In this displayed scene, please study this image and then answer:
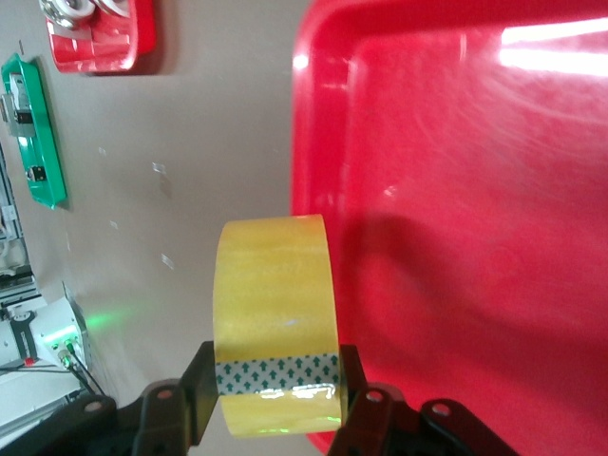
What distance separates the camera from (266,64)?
28.7 centimetres

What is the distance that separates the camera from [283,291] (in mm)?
143

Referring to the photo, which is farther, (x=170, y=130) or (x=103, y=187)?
(x=103, y=187)

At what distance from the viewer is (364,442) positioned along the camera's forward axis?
0.289 ft

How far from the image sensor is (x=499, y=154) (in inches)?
7.16

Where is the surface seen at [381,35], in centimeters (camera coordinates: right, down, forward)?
(4.3, -11.1, 20.8)

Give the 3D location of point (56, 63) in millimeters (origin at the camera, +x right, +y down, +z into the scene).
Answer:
(-389, -259, 567)

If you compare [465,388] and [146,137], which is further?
[146,137]

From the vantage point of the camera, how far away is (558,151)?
0.538 ft

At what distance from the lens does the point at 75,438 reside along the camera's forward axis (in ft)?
0.31

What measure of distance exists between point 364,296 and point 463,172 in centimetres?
11.4

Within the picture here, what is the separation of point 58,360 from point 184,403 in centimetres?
116.2

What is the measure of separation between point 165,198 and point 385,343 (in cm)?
33.5

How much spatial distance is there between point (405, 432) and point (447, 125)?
154 millimetres

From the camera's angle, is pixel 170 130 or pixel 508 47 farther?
pixel 170 130

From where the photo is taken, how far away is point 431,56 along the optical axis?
194mm

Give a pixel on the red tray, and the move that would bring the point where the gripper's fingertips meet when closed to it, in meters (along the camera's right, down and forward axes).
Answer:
(475, 238), offset (0.103, -0.055, 0.036)

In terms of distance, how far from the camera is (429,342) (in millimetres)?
235

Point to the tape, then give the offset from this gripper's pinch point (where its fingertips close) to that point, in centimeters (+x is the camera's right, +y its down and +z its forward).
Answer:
(276,304), offset (0.0, -3.1, -2.3)
